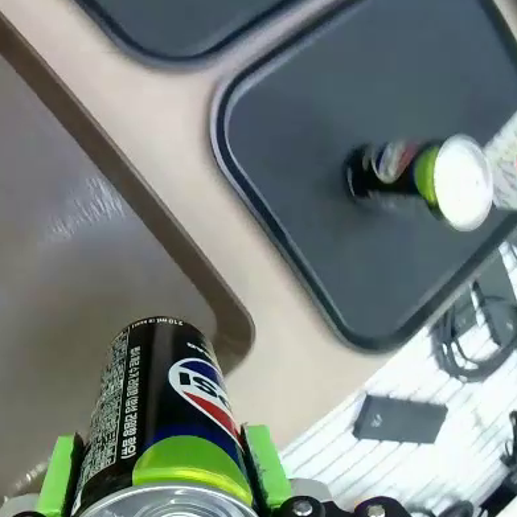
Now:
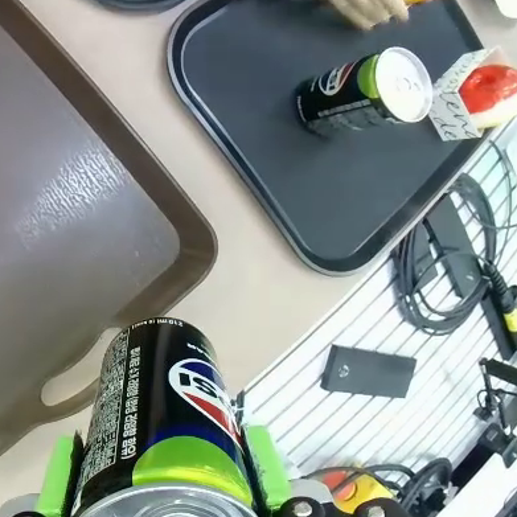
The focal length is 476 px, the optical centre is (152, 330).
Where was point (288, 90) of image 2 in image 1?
[339, 155]
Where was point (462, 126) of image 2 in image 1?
[516, 196]
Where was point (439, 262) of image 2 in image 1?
[480, 311]
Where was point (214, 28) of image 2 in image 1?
[262, 89]
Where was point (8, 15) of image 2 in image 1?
[36, 76]
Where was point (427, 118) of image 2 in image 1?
hidden
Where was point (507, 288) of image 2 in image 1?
out of view
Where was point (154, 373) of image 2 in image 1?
on the gripper
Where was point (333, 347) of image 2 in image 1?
[368, 397]
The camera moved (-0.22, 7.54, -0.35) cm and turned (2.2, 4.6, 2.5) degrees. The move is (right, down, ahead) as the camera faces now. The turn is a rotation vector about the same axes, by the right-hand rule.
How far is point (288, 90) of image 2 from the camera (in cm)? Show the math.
Same point in image 1: (339, 155)
Lens distortion: too large to triangulate
Depth ~ 35.5 cm
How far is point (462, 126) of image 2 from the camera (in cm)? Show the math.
Same point in image 1: (516, 196)
Lens distortion: too large to triangulate
Depth ~ 35.9 cm
